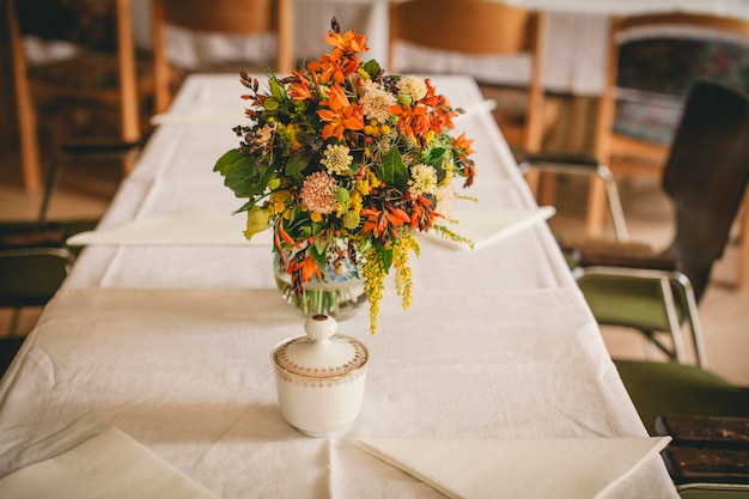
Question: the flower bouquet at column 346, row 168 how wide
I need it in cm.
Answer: ~25.6 centimeters.

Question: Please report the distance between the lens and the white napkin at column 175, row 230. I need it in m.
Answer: ~1.598 meters.

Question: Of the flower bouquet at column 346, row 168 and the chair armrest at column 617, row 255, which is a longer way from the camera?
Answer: The chair armrest.

